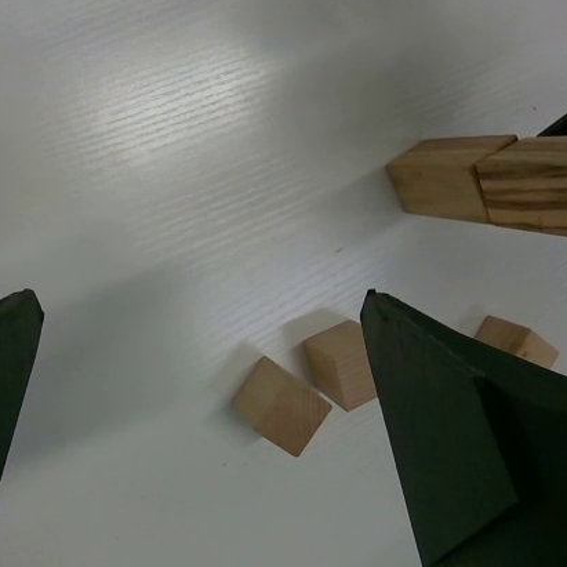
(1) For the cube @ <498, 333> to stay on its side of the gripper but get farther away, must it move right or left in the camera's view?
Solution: right
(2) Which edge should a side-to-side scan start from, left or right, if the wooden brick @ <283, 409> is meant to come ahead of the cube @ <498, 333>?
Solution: left
